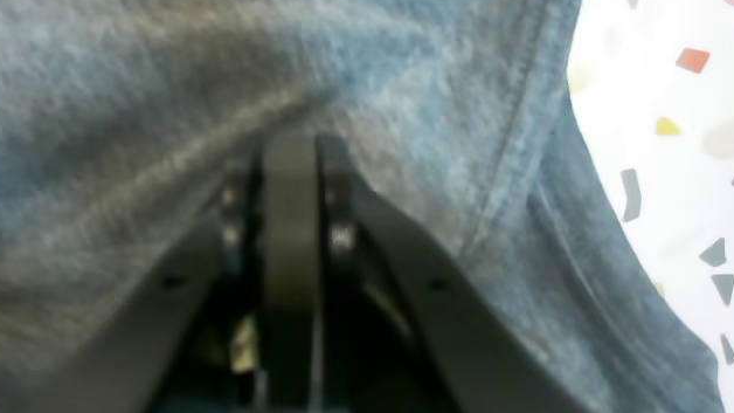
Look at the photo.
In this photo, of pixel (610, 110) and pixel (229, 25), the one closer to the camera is pixel (229, 25).
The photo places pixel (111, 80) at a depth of 14.1cm.
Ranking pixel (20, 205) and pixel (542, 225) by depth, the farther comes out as pixel (542, 225).
